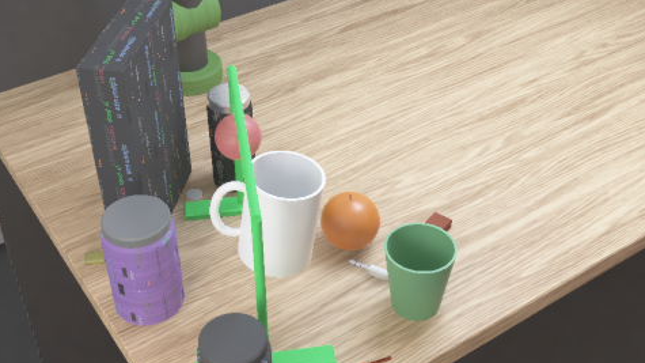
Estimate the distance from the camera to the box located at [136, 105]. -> Depth: 100.5 cm.
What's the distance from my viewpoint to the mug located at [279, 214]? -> Roughly 91.8 cm.
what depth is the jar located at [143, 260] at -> Estimated at 96.2 cm.
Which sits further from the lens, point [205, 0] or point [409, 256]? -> point [205, 0]
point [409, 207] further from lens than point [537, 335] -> No.
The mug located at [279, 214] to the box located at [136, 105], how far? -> 23.1 cm
